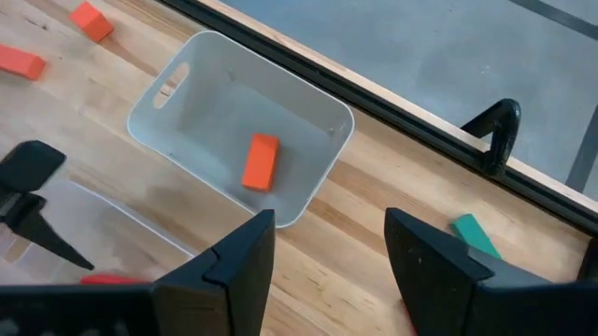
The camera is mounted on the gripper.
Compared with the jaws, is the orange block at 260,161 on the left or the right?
left
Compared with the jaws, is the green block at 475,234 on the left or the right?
right
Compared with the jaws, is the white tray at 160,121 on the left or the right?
left
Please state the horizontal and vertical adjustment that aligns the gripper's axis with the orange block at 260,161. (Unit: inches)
left by 2.4in, down by 2.1in
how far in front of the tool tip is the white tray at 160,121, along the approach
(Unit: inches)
9.4in
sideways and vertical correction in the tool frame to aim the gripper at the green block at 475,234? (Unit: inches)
right by 7.0in, down by 5.1in
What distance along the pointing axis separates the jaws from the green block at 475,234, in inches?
7.5in
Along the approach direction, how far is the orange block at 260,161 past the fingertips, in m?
0.220m
